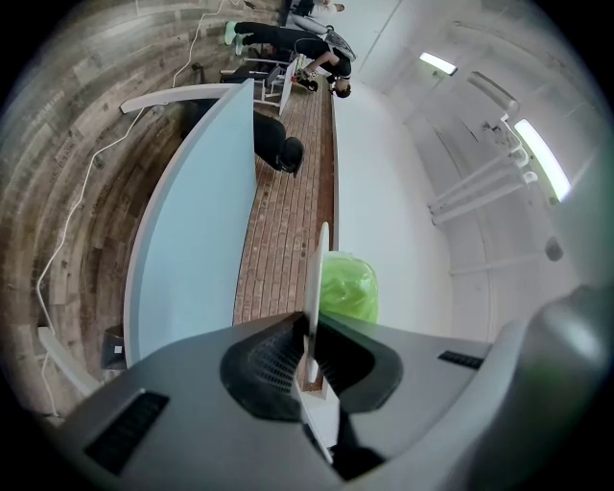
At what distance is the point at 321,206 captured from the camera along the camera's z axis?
3.985 feet

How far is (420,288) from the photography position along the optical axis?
112.7 cm

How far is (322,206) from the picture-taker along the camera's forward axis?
121.6 centimetres

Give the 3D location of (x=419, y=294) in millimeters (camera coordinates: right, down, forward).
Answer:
(1047, 488, 1104)

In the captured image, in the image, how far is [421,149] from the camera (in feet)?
6.109

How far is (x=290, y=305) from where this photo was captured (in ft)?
3.077

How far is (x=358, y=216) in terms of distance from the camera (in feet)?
3.682

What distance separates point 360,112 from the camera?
1739 millimetres

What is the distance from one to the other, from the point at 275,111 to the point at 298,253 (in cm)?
180.5

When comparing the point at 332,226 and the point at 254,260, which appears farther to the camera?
the point at 332,226

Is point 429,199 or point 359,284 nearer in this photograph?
point 359,284

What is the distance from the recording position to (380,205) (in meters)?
1.232

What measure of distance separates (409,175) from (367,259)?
1420 mm

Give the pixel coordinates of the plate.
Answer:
(313, 288)

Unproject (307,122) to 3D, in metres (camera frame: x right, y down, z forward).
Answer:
(0.004, -1.534, 1.525)

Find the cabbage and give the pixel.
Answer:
[347,286]

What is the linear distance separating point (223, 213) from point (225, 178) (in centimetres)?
13.3

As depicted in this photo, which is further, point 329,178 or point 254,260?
point 329,178

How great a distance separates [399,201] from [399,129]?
75.74 inches
